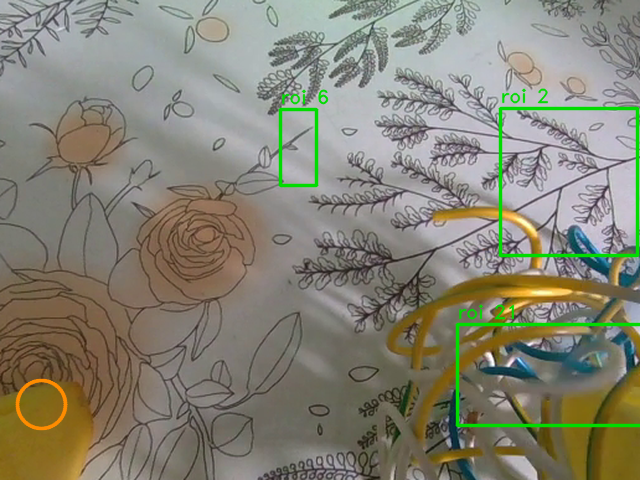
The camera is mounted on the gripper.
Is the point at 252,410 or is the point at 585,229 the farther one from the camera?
point at 585,229
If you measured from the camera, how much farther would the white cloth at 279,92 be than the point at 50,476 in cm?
5.1
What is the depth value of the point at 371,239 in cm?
12.4
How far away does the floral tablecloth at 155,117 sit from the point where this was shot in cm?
12.2
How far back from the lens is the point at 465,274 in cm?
12.6
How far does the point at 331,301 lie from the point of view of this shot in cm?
11.6
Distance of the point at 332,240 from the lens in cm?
12.1
